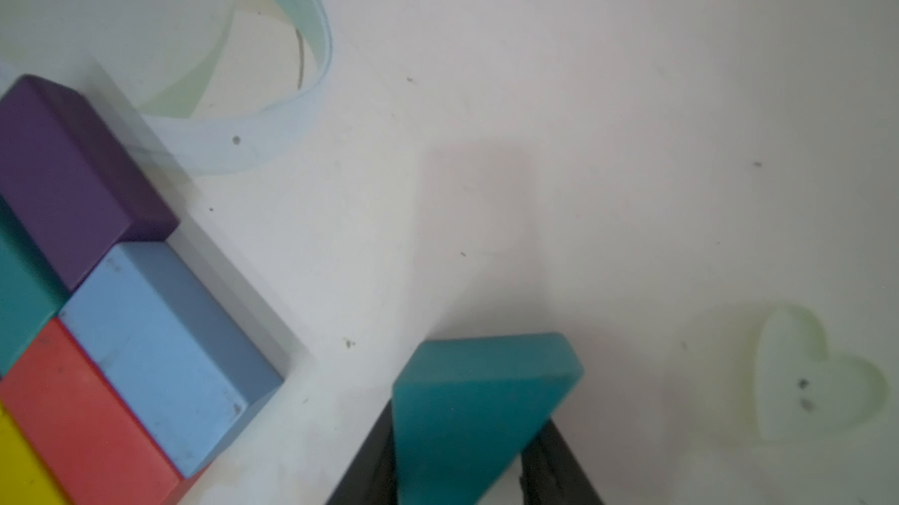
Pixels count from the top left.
how far in front of the tool tip is the purple brick @ (x=83, y=200), along the approach
Give it in centimetres. 3 cm.
Determine the lateral and vertical displacement of the end effector required to align it with the purple brick @ (x=83, y=200) in the gripper frame. Give it in centimetres. Left by 11 cm, then up by 5 cm.
I want to know how far the teal triangle @ (x=478, y=393) is from the camera. Give it in centimetres. 7 cm.
